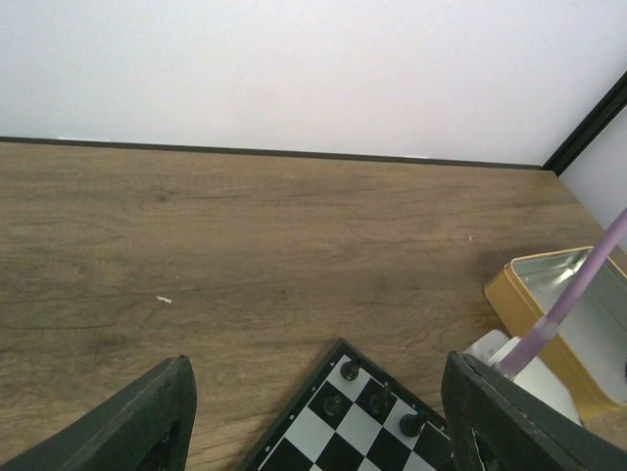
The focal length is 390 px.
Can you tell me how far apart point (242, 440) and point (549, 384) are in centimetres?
23.9

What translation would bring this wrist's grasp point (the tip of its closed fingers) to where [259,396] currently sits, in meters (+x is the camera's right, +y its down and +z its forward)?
(-0.054, 0.109, 0.253)

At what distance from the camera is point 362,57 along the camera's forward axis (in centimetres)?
53.0

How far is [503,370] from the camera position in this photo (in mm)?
200

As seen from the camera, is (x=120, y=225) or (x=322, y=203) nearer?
(x=120, y=225)

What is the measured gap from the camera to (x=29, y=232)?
39.6 cm

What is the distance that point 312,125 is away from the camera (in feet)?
1.958

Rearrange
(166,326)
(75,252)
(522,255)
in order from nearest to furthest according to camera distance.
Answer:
(166,326), (75,252), (522,255)

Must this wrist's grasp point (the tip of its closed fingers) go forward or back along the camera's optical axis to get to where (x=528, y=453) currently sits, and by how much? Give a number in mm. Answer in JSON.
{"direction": "back", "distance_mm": 36}

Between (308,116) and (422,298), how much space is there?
317 mm

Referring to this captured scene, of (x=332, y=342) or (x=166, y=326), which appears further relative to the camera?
(x=332, y=342)

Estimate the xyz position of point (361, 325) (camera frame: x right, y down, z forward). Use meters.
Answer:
(0.048, 0.095, 0.424)

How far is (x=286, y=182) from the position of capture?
54.9 cm

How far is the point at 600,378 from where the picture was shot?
45.8 cm

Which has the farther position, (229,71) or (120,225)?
(229,71)

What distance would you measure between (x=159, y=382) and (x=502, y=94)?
2.348 ft

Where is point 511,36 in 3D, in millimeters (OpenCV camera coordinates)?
(288, -298, 561)

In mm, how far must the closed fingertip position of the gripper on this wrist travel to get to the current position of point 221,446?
271

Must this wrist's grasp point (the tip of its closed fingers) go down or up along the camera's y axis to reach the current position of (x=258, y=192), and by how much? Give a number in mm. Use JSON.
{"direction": "up", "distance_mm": 97}

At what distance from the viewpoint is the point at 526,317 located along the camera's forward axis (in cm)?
44.6

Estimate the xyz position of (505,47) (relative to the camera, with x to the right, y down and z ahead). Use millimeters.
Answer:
(283, -288, 572)

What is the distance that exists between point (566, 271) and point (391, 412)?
387mm

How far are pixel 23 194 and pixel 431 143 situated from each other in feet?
2.009

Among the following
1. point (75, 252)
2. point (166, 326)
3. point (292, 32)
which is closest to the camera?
point (166, 326)

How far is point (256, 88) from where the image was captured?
0.527 metres

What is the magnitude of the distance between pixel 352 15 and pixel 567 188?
1.787 feet

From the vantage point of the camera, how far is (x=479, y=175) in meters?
0.693
